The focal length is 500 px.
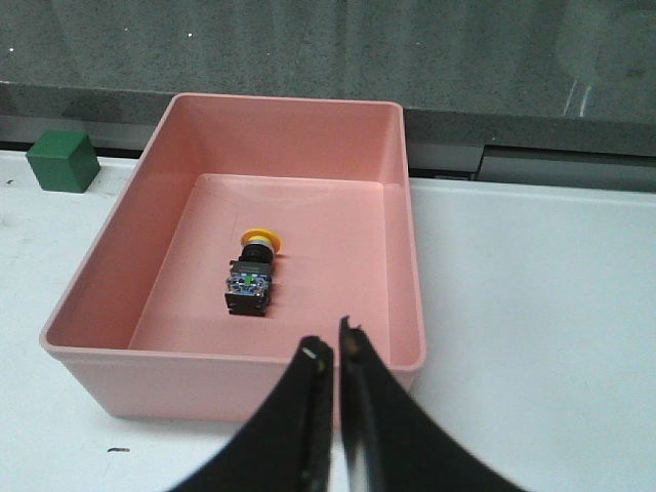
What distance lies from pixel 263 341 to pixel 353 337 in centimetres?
33.2

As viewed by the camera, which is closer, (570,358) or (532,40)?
(570,358)

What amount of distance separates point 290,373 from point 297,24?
68.0 cm

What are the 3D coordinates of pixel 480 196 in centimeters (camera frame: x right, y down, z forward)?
(17.8, -4.3, 57.9)

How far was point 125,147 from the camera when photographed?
2.001ft

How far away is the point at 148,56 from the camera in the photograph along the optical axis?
61.1 centimetres

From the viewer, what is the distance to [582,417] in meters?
0.390

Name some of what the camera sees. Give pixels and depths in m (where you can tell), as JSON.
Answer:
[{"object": "white table", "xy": [533, 297], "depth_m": 0.473}, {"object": "yellow-capped button", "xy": [251, 275], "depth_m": 0.439}, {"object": "pink bin", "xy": [398, 183]}, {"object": "green cube", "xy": [63, 161], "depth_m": 0.539}]

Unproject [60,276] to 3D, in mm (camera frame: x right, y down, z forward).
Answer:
(-250, 40, 483)

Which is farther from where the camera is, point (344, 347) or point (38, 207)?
point (38, 207)

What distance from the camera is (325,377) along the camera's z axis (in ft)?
0.300

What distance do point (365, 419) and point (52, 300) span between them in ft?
1.509

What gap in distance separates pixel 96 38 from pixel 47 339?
468mm

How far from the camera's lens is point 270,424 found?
76 millimetres

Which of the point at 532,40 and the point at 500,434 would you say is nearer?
the point at 500,434

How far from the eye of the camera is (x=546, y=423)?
1.265 ft

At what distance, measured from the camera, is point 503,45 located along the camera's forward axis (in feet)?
2.168

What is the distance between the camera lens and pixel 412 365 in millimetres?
303
